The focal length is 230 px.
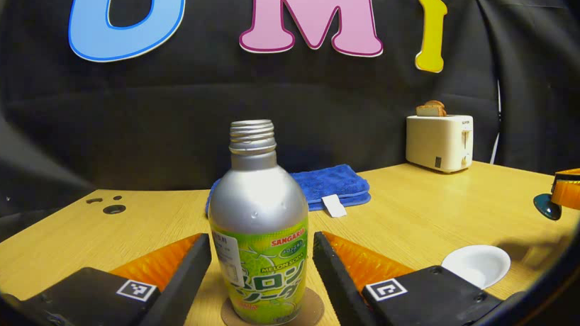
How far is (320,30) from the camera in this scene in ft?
1.282

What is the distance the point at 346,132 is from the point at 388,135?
0.437 feet

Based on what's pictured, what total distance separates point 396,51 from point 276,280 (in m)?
0.593

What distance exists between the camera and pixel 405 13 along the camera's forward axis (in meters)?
0.427

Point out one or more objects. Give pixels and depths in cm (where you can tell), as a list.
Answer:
- bottle (259,248): 11.1 cm
- table (418,212)

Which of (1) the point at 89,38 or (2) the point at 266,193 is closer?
(2) the point at 266,193

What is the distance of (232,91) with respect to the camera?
413 millimetres

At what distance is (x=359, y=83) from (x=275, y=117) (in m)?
0.219

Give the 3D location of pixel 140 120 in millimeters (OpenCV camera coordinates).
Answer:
(-306, -89, 383)

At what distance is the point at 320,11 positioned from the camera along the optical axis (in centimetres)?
37.5

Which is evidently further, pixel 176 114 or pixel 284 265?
pixel 176 114

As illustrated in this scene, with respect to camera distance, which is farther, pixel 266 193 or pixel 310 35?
pixel 310 35

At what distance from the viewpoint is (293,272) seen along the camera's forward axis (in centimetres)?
12.6

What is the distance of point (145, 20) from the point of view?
0.287m

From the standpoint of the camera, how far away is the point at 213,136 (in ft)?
1.438

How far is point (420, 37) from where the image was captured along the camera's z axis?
0.464 meters

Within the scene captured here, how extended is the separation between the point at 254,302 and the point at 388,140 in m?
0.545

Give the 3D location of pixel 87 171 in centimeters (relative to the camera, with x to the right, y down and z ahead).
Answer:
(-47.9, 4.6, 38.6)
